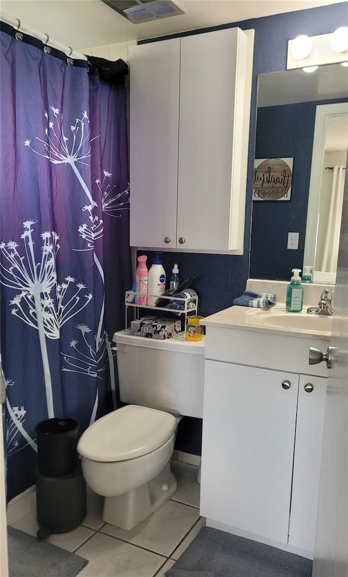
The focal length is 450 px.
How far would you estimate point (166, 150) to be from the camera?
2152 mm

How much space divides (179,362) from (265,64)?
1.41 m

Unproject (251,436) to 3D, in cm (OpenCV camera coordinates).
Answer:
(30, 58, 175)

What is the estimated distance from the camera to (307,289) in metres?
2.04

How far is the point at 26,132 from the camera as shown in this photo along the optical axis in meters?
1.75

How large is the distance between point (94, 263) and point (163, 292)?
0.39m

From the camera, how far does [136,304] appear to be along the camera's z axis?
2314 mm

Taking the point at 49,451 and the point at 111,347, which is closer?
the point at 49,451

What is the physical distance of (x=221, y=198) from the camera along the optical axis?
204 cm

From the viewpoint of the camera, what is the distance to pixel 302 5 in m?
1.88

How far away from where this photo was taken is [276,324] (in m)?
1.91

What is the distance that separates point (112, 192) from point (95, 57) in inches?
24.1

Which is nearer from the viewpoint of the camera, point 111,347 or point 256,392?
point 256,392

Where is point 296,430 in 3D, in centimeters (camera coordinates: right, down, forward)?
(45, 53, 166)

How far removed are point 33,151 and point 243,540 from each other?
179 centimetres

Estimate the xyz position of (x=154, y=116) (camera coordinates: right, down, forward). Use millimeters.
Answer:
(-95, -826, 2160)

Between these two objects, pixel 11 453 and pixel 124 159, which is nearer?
pixel 11 453

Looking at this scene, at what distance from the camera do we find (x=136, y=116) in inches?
86.7

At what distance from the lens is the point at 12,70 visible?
1680 millimetres

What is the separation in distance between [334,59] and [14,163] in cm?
138

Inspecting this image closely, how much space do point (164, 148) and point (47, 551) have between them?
71.0 inches
